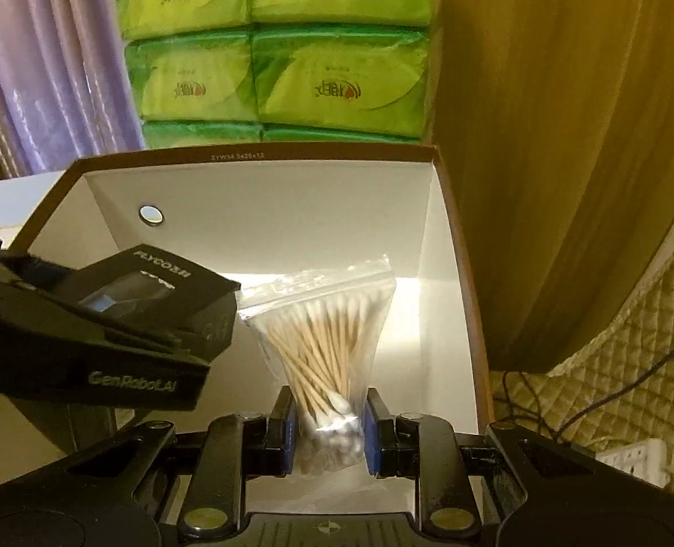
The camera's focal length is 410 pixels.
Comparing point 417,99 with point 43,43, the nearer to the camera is point 417,99.
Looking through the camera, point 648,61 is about 339 millimetres away.
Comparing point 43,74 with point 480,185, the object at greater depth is point 43,74.
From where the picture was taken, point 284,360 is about 145 millimetres away.
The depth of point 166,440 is 79 millimetres.
